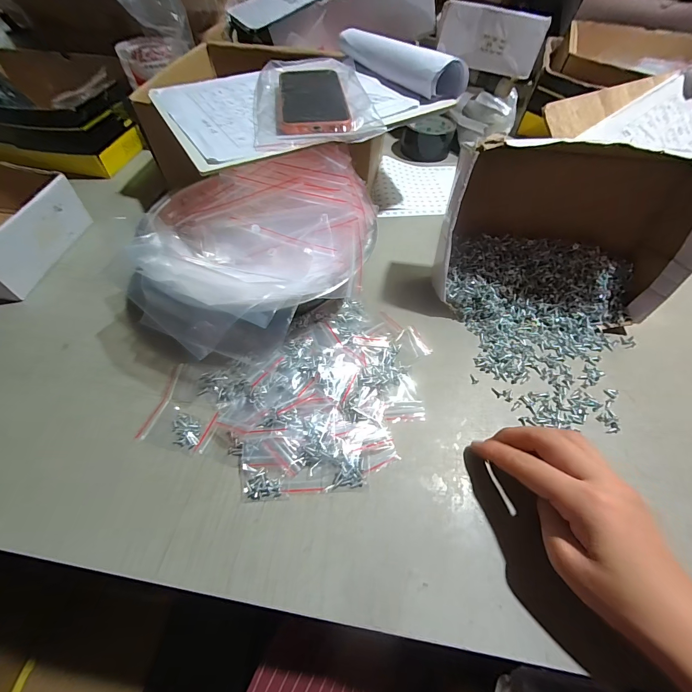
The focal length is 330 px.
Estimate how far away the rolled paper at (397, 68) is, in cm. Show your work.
Edges: (339, 43), (467, 86)
Physical span parallel to the image plane: about 17.8 cm
Apparent span = sqrt((467 - 339)^2 + (86 - 43)^2) = 135 px
Distance from the camera = focal length * physical span / apparent span = 330 * 17.8 / 135 = 43.5 cm
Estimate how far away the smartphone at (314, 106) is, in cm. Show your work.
Edges: (276, 107), (348, 107)
Physical span parallel to the image plane: about 8.4 cm
Apparent span = 348 - 276 = 72 px
Distance from the camera = focal length * physical span / apparent span = 330 * 8.4 / 72 = 38.5 cm
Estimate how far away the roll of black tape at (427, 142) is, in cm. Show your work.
Edges: (400, 137), (454, 137)
Physical span parallel to the image plane: about 9.9 cm
Apparent span = 454 - 400 = 54 px
Distance from the camera = focal length * physical span / apparent span = 330 * 9.9 / 54 = 60.5 cm
